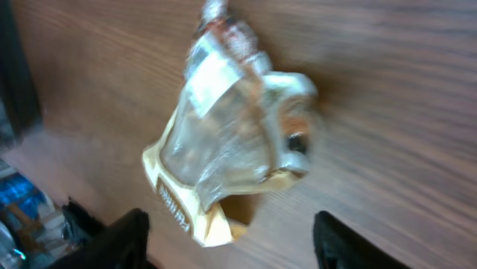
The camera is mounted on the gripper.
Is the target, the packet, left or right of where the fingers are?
Left, that's it.
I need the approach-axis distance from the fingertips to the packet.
9.0 centimetres from the fingertips.
